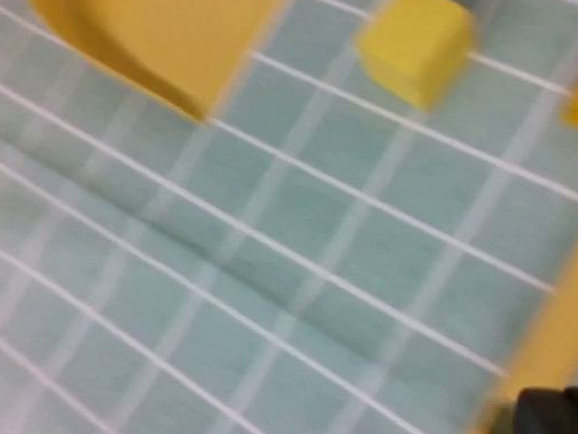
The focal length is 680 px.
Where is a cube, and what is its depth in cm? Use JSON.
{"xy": [413, 43], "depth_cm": 28.2}
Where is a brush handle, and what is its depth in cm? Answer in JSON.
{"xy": [566, 321], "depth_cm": 25.8}
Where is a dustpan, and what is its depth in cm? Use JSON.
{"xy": [149, 16], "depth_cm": 37.1}
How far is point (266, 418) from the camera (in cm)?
30.4
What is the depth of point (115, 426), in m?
0.325
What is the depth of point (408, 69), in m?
0.280
